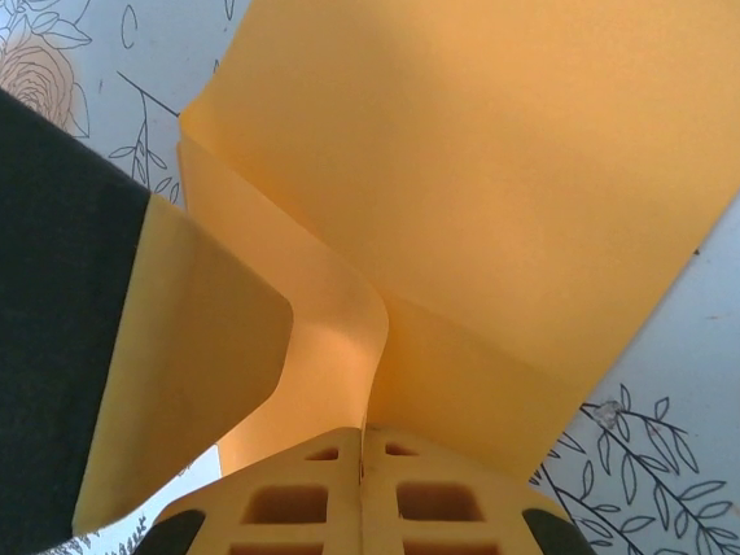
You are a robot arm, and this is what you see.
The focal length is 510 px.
depth of the paper seen at <513, 151>
A. 5.8 centimetres
B. 8.6 centimetres
C. 3.9 centimetres
=> B.
How far from the camera would you say the point at <736, 195> is?
A. 13.0 centimetres
B. 7.5 centimetres
=> B.
The point at <167, 82> nearer to the lens than the point at <237, 326>?
A. Yes
B. No
=> B.
At what distance from the camera does the point at <324, 428> appear?
A. 3.0 centimetres
B. 5.4 centimetres
C. 1.6 centimetres
D. 9.9 centimetres
=> D.
I want to know how far the paper seen at <513, 151> is from the point at <706, 441>.
A. 3.0 centimetres
B. 5.3 centimetres
=> B.
In this photo, does the point at <12, 371> lie less than 2 centimetres from the point the shot was taken from?
A. Yes
B. No
=> B.
